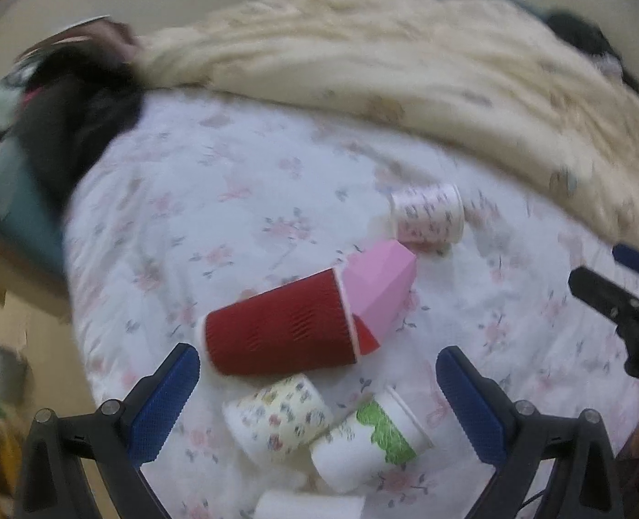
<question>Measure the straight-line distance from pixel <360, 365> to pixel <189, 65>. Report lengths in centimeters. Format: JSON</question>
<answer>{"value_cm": 67.4}</answer>
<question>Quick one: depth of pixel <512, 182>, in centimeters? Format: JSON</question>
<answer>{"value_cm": 32.6}</answer>
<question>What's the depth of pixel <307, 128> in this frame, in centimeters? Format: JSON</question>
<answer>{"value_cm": 42.1}</answer>
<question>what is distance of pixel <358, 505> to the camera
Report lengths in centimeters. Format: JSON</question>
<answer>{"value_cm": 14.9}</answer>
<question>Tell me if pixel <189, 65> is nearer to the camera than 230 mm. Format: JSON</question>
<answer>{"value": false}</answer>
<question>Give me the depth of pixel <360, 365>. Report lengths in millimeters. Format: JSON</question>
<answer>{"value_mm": 254}</answer>
